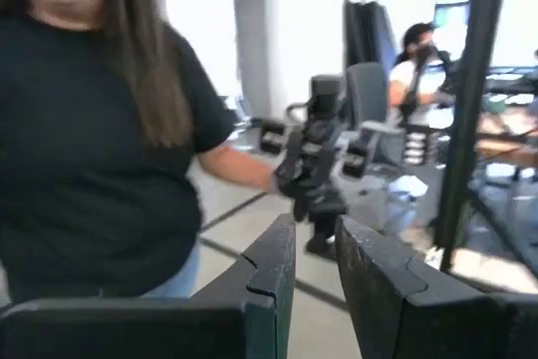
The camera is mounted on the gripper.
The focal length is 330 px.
Prompt: The black shirt seen at (85, 150), left or right of the fingertips, and how much?
Response: Left: 28.8 cm

Prompt: camera to the black shirt seen at (85, 150) distance pls
Response: 43.1 cm

